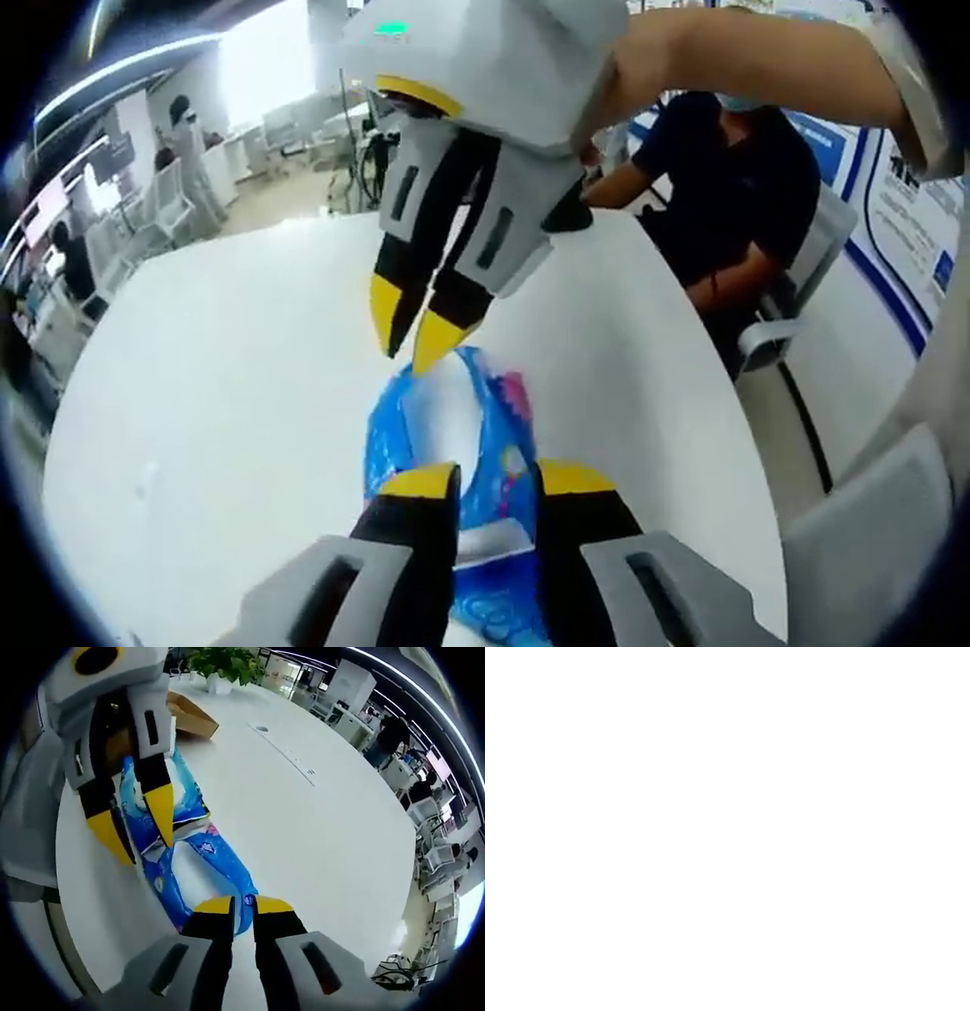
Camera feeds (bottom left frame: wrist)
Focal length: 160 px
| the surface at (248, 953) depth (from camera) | 6.0 inches |
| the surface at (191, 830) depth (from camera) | 6.8 inches |
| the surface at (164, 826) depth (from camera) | 4.1 inches |
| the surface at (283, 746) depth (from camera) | 15.7 inches |
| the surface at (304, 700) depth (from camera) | 134.0 inches |
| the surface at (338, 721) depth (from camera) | 85.9 inches |
